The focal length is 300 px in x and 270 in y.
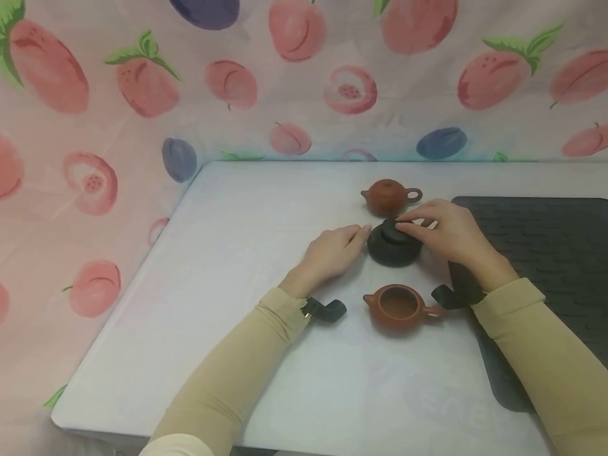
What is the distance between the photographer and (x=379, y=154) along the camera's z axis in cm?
68.1

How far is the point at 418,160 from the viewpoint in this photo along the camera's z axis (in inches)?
26.69

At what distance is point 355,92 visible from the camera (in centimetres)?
55.0

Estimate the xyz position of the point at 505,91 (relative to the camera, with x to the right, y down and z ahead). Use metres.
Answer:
(0.346, -0.261, 0.491)

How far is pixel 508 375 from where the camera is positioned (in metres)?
0.355

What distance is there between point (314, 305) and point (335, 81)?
0.425m

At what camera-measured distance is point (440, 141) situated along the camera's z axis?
0.613 metres

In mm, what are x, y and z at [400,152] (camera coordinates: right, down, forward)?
(216, -189, 665)

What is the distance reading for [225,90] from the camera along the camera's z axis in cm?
59.0

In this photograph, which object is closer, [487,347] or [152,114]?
[487,347]

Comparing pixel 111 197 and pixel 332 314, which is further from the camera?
pixel 111 197

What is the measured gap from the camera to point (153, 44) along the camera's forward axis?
0.528 meters

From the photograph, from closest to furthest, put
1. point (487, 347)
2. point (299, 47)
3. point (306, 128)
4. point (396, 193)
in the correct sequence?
point (487, 347)
point (299, 47)
point (396, 193)
point (306, 128)

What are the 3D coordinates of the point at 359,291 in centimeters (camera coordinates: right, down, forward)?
(9.0, 11.4, 48.5)

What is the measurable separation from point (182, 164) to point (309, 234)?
34.2 centimetres

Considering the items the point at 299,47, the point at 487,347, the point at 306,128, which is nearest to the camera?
the point at 487,347

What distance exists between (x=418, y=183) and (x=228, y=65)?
0.429 m

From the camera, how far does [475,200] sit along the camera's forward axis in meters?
0.565

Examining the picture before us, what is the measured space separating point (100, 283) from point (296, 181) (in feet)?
1.344

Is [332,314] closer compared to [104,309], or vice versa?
[332,314]

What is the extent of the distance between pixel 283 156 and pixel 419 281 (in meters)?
0.447

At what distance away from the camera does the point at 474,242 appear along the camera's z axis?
0.382 metres

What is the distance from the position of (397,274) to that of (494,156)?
1.281 feet
